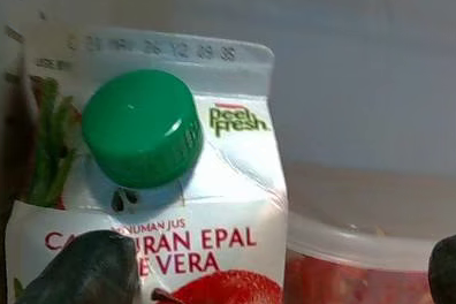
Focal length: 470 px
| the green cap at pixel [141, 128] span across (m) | 0.023 |
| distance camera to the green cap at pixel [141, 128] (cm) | 9.2 |
